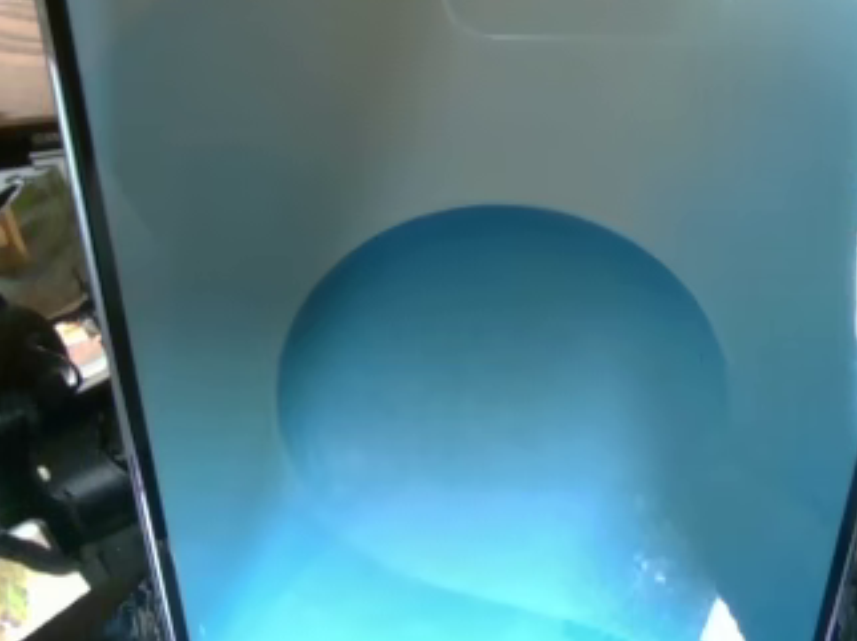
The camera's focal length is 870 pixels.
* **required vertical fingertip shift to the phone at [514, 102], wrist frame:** 56 mm up
